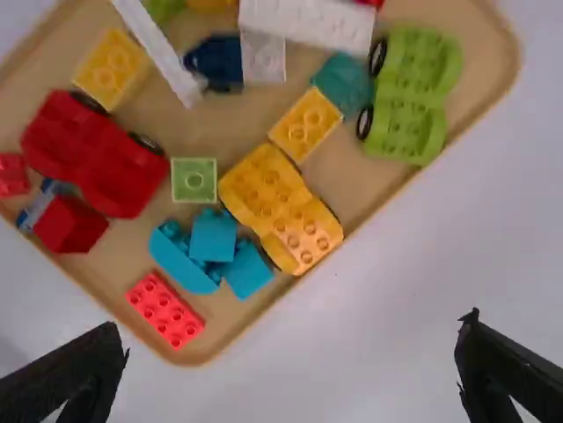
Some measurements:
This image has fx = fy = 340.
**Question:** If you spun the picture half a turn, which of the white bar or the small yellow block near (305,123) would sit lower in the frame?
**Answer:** the white bar

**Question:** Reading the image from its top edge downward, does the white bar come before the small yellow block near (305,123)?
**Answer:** yes

